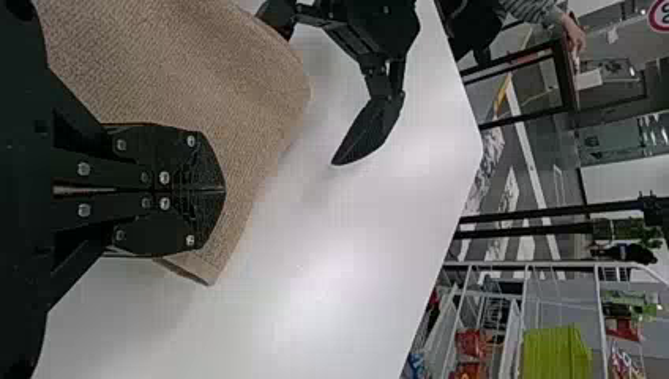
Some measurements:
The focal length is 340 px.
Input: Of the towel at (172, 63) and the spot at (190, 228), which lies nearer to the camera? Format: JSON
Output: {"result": "spot at (190, 228)"}
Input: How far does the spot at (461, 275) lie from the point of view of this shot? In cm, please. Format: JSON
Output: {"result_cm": 245.9}
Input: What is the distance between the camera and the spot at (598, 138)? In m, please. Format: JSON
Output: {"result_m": 7.593}
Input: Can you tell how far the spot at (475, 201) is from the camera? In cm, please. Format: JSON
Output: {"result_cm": 317.4}
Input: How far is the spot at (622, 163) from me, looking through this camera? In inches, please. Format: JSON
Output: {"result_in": 290.1}
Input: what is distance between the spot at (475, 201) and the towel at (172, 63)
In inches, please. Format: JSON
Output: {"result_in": 128.6}
